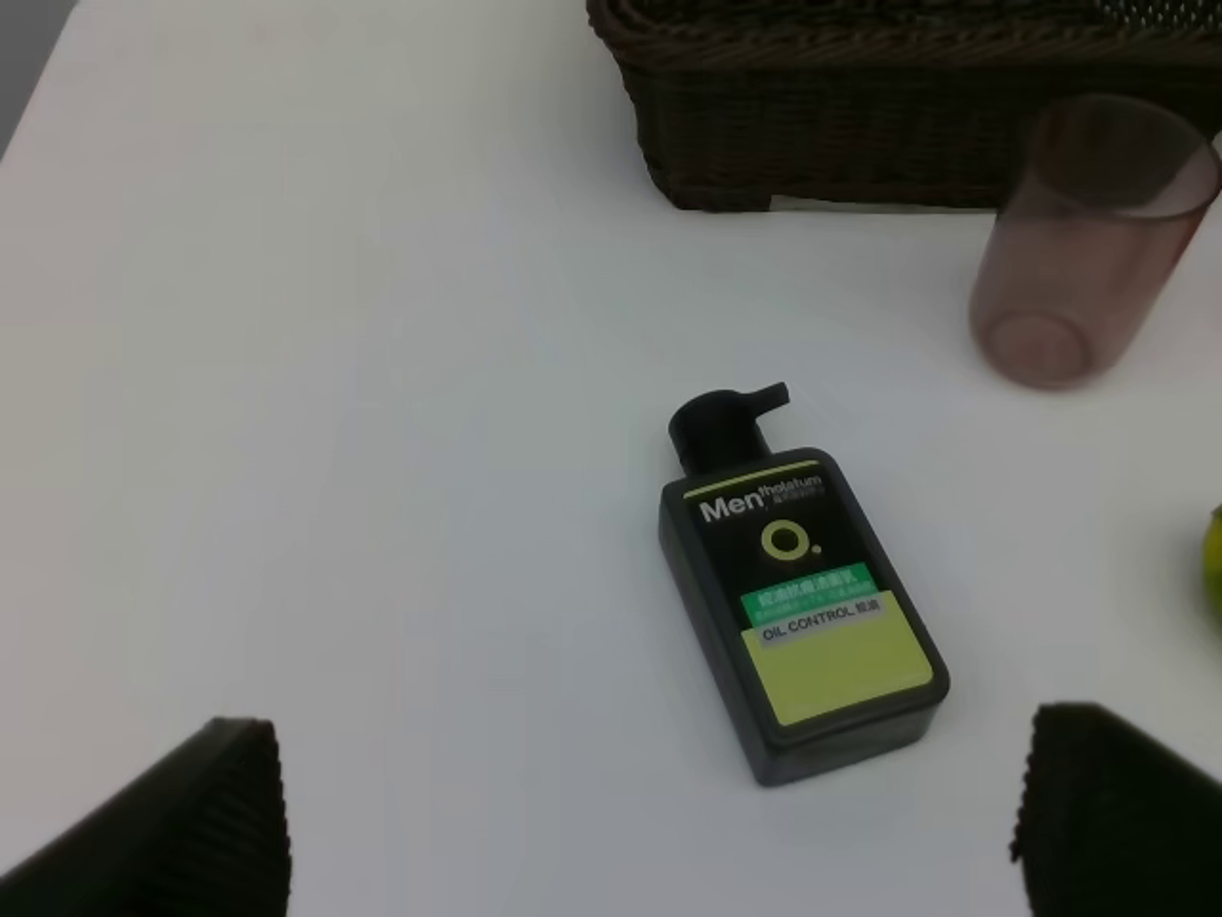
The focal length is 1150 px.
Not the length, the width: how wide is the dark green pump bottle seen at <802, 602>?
Close to 6.7 cm.

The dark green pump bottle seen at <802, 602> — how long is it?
around 14.2 cm

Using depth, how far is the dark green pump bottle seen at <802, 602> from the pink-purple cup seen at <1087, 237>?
16.2 cm

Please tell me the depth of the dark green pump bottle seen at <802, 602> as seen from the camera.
Its depth is about 37.9 cm.

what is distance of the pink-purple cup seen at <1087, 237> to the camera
That's 40.4 cm.

